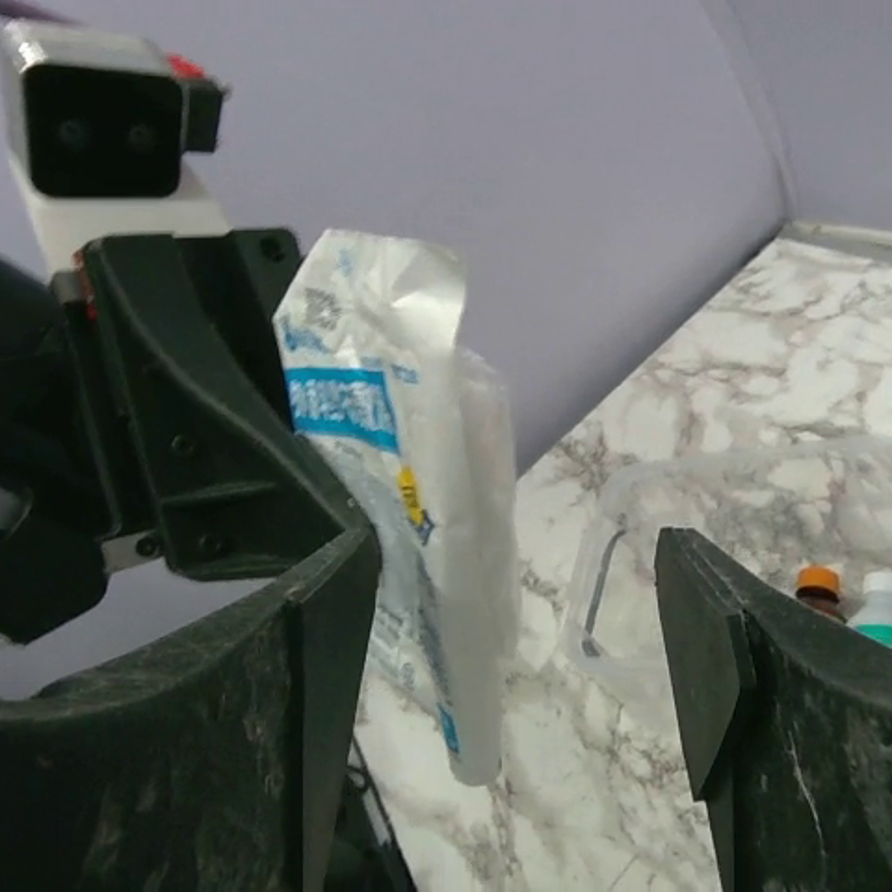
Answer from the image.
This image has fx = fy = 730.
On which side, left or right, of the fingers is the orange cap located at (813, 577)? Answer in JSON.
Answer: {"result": "right"}
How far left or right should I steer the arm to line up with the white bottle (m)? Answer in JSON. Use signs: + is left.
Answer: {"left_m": -0.226}
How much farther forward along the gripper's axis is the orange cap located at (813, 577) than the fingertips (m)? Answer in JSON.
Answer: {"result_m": 0.175}
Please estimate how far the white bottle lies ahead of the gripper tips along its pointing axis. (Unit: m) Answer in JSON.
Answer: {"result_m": 0.135}
